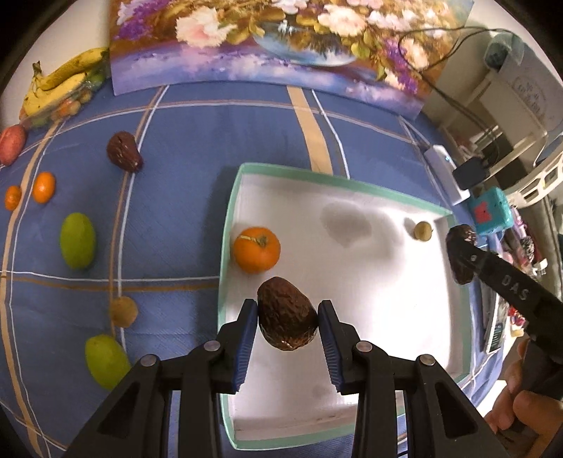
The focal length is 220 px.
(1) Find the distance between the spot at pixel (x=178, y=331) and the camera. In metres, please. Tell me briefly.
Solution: The distance from the camera to the spot at pixel (x=178, y=331) is 0.147 m.
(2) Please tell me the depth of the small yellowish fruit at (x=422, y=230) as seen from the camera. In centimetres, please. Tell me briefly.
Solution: From the viewpoint of this photo, the small yellowish fruit at (x=422, y=230) is 22.2 cm away.
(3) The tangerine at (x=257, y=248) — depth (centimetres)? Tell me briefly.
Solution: Looking through the camera, the tangerine at (x=257, y=248) is about 15.2 cm away.
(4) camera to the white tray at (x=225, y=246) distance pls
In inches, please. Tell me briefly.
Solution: The distance between the lens and the white tray at (x=225, y=246) is 5.9 in.
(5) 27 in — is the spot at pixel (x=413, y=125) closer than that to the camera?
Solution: Yes
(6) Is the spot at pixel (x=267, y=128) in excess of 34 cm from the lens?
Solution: No
